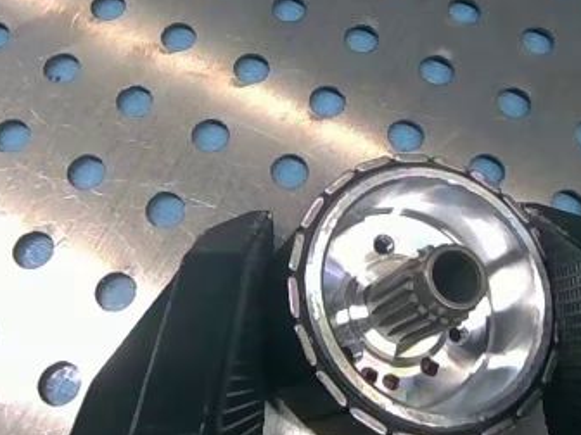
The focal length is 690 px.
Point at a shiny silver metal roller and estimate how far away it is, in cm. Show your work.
Location: (424, 323)
Endpoints: (288, 297), (556, 310)
Size in the image = sqrt((556 - 288)**2 + (310 - 297)**2) = 268 px
Actual size ~ 3.5 cm
Distance = focal length * actual size / size in the image = 690 * 3.5 / 268 = 9.0 cm
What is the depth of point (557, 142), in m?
0.13
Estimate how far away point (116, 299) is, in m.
0.11
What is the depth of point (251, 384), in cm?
8.3
